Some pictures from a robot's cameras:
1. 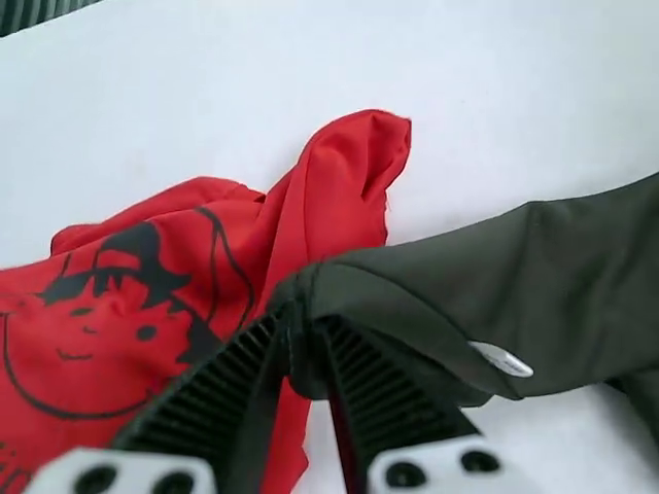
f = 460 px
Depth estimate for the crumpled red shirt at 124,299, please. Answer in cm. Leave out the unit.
24.7
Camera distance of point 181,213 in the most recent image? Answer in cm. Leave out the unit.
25.5
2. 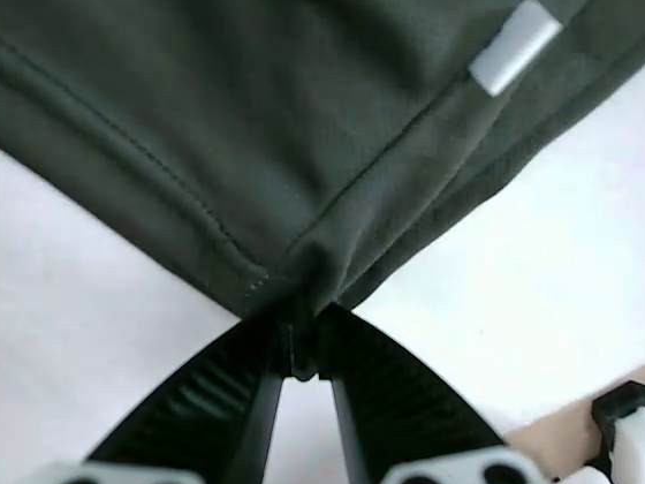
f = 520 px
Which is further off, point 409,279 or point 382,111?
point 409,279
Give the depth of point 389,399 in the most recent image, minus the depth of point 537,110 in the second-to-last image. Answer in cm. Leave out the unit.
-15.4
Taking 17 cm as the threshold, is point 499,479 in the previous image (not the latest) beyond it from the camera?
No
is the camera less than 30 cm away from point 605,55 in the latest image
Yes
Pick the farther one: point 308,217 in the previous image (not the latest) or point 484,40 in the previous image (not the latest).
point 484,40 in the previous image (not the latest)
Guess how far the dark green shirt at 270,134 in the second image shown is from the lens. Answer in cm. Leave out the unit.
12.4
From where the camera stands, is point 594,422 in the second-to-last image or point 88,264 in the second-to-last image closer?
point 594,422 in the second-to-last image
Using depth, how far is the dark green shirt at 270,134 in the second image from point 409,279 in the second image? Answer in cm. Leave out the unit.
5.5
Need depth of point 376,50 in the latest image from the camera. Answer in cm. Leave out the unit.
11.4
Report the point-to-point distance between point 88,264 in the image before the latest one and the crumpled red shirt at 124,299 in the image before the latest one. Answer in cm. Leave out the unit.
3.5
